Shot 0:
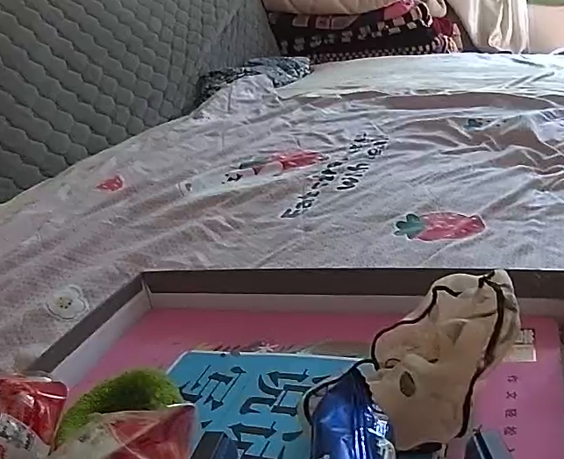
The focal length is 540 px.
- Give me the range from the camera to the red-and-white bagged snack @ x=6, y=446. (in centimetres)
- 21 centimeters
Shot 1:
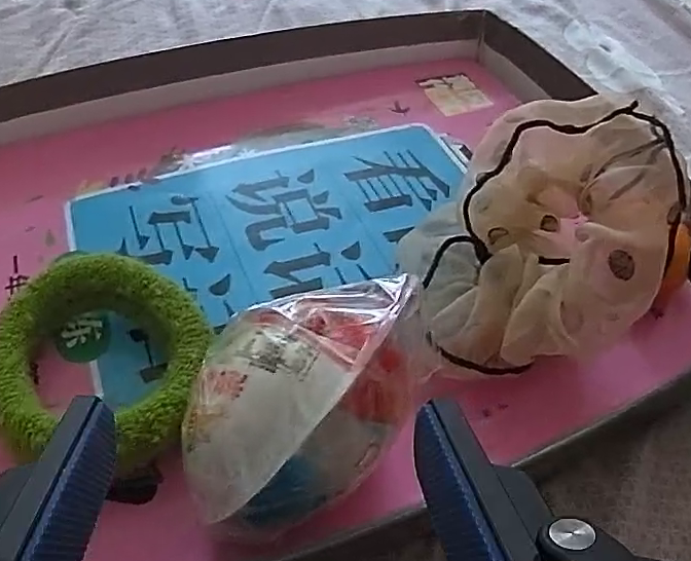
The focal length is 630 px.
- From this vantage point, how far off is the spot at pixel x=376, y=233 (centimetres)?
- 24 centimeters
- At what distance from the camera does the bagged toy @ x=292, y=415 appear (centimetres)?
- 14 centimeters
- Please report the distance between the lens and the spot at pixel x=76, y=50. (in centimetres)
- 32 centimeters
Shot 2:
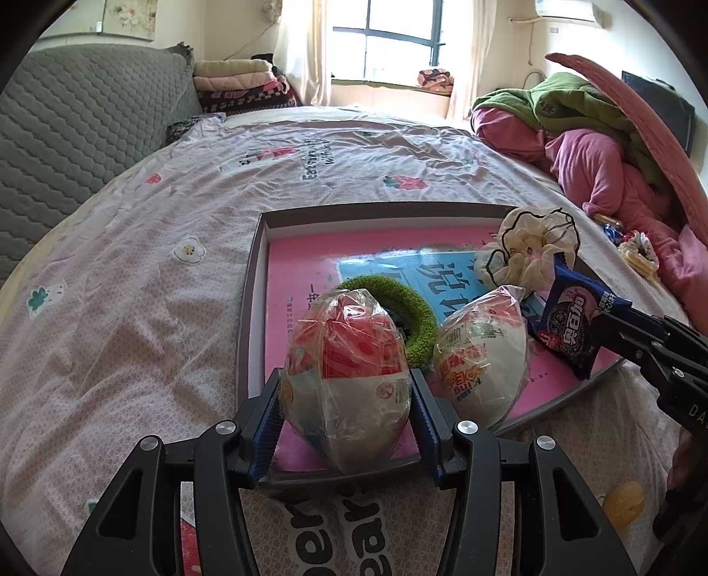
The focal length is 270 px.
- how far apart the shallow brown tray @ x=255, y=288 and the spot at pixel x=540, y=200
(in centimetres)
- 52 centimeters
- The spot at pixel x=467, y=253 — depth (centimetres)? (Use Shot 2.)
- 25 centimeters
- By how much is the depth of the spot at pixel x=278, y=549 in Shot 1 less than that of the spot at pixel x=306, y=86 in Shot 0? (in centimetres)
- 117 centimeters
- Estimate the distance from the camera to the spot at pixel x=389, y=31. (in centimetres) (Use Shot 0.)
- 182 centimeters
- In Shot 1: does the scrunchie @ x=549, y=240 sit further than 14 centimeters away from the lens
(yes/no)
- Yes
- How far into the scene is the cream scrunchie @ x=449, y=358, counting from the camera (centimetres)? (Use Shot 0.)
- 18 centimeters
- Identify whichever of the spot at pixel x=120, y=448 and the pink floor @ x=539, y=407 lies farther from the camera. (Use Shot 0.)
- The pink floor @ x=539, y=407
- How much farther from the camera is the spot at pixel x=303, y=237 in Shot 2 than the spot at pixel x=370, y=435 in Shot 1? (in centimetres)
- 11 centimeters
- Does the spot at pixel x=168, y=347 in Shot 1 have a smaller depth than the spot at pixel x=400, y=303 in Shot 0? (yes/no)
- Yes
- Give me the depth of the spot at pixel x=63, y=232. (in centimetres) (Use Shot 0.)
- 58 centimeters
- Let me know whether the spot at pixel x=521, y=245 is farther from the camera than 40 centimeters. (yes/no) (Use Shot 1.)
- No
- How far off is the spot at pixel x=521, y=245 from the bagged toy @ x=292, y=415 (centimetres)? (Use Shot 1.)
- 10 centimeters
